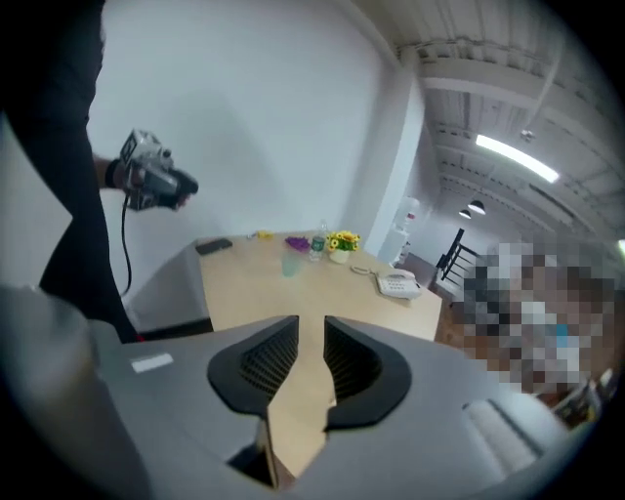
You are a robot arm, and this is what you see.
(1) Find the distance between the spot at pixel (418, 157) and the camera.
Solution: about 229.9 centimetres
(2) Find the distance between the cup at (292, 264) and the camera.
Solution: about 58.1 centimetres
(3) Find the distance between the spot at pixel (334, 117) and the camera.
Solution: about 81.1 centimetres
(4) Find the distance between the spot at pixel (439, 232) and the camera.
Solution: about 407.3 centimetres
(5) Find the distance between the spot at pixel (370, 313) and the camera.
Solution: about 50.0 centimetres
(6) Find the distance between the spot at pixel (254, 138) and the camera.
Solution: about 60.9 centimetres
